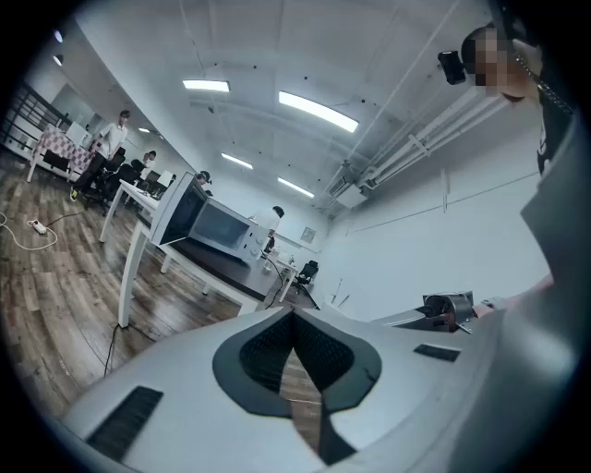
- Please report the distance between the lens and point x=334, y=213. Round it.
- The camera is 509 centimeters from point x=334, y=213.
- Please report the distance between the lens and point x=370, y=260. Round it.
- The camera is 220 centimeters from point x=370, y=260.
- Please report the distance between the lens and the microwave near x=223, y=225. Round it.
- The camera is 73 centimeters from the microwave near x=223, y=225.
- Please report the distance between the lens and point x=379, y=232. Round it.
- The camera is 227 centimeters from point x=379, y=232.
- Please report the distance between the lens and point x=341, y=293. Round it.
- The camera is 257 centimeters from point x=341, y=293.
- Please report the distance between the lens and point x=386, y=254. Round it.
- The camera is 189 centimeters from point x=386, y=254.
